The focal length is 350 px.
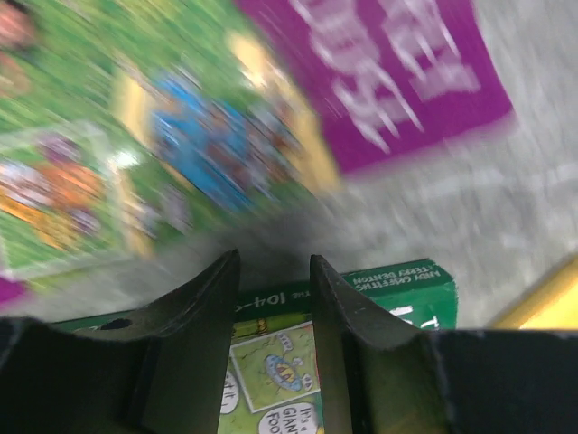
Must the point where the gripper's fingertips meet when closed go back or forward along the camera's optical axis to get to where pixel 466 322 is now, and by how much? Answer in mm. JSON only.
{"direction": "forward", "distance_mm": 45}

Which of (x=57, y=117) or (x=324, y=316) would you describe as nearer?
(x=324, y=316)

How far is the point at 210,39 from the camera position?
121 mm

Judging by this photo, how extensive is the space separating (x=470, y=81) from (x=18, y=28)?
0.164 metres

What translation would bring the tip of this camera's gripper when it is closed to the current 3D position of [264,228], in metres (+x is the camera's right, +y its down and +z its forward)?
(-0.004, -0.014, 0.001)

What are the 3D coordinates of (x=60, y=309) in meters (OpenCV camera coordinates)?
(-0.095, 0.038, 0.146)

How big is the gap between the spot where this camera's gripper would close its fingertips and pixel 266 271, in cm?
1.1

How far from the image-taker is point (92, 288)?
0.145 meters

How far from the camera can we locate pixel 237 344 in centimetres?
14.3

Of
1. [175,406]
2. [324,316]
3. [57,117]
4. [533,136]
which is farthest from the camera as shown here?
[533,136]

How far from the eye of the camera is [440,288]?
0.507 ft

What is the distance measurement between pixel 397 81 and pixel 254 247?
3.52 inches

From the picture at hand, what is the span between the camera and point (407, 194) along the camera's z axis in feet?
0.520

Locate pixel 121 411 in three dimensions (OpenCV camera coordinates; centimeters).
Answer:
(-2.6, 3.0, 5.4)

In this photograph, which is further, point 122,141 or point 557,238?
point 557,238

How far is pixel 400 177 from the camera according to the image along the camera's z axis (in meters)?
0.155

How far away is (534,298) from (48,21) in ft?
0.811

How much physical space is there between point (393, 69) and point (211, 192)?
8.6 cm

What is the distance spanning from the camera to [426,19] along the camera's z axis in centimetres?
13.3

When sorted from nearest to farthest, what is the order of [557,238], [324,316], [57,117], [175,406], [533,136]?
1. [175,406]
2. [324,316]
3. [57,117]
4. [533,136]
5. [557,238]

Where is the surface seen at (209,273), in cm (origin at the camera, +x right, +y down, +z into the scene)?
(-2.5, 1.8, 11.6)

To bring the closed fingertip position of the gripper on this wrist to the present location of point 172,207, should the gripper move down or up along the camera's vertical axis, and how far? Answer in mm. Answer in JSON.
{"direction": "up", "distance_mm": 22}

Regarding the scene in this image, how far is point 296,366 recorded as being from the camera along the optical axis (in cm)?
15.3

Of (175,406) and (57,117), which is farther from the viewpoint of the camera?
(57,117)

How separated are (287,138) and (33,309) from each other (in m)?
0.125

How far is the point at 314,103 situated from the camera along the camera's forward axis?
0.136m

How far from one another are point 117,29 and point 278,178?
0.075m
